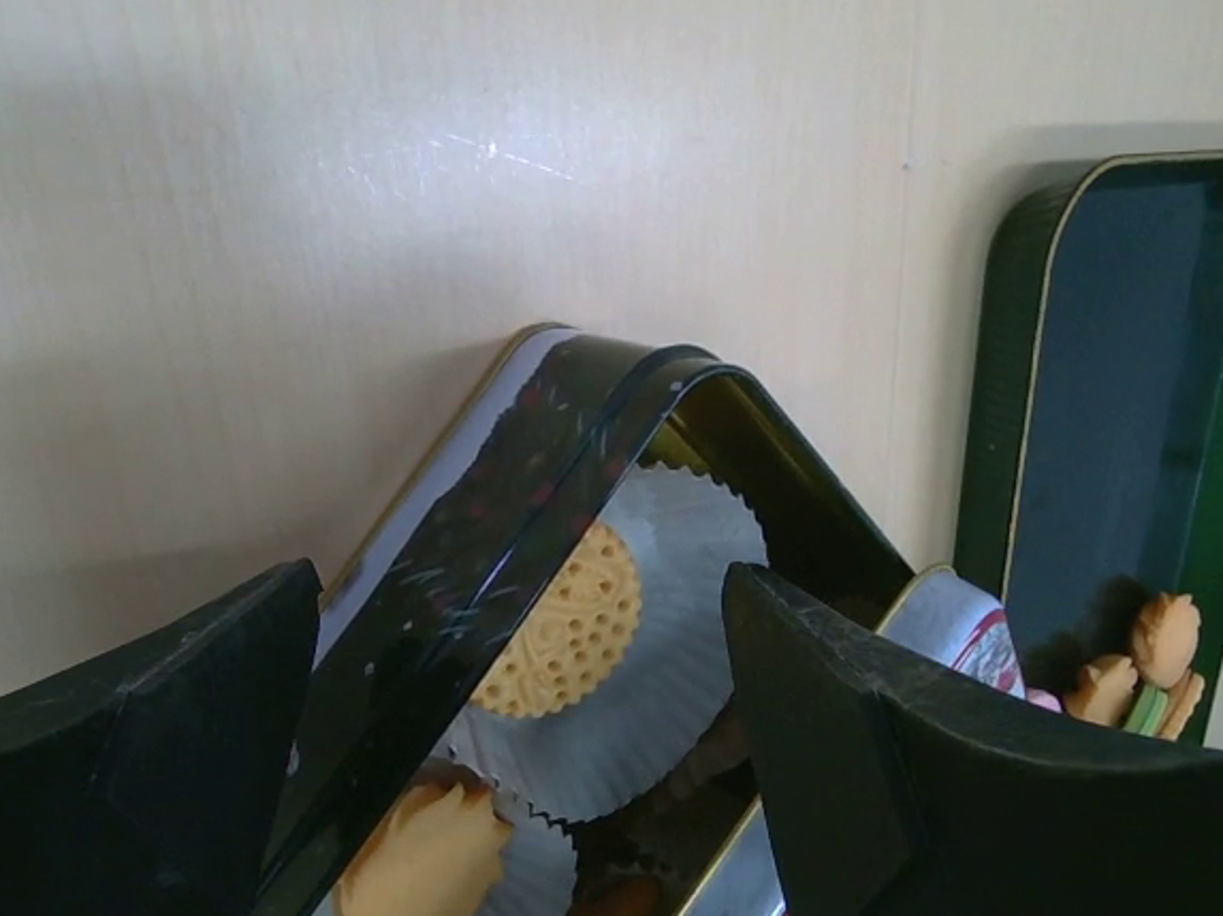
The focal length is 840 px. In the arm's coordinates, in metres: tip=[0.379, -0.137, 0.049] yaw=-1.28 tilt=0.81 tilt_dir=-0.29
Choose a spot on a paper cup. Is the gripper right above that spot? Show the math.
Paper cup: at (581, 761)
Spot straight below the gripper: (444, 528)
Gap right in the picture: about 0.025 m
Gap up in the picture: about -0.056 m
Picture right, in the arm's axes = (cos(yaw), sin(yaw)) = (cos(-1.28), sin(-1.28)) = (0.287, -0.958)
Picture up, in the arm's axes = (-sin(yaw), cos(yaw)) = (0.958, 0.287)
Move = gap right * picture right + gap up * picture up = 0.025 * (0.287, -0.958) + (-0.056) * (0.958, 0.287) = (-0.046, -0.040) m
New position = tip + move = (0.379, -0.137) + (-0.046, -0.040) = (0.333, -0.177) m
Distance to move = sqrt((-0.046)^2 + (-0.040)^2) = 0.061 m
Lined up (within 0.02 m)? 0.061 >= 0.02, so no
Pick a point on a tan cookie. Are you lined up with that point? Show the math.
Tan cookie: at (577, 633)
Spot straight below the gripper: (444, 528)
Gap right in the picture: about 0.024 m
Gap up in the picture: about -0.024 m
Picture right, in the arm's axes = (cos(yaw), sin(yaw)) = (cos(-1.28), sin(-1.28)) = (0.287, -0.958)
Picture up, in the arm's axes = (-sin(yaw), cos(yaw)) = (0.958, 0.287)
Move = gap right * picture right + gap up * picture up = 0.024 * (0.287, -0.958) + (-0.024) * (0.958, 0.287) = (-0.016, -0.030) m
New position = tip + move = (0.379, -0.137) + (-0.016, -0.030) = (0.363, -0.167) m
Distance to move = sqrt((-0.016)^2 + (-0.030)^2) = 0.034 m
Lined up (within 0.02 m)? 0.034 >= 0.02, so no
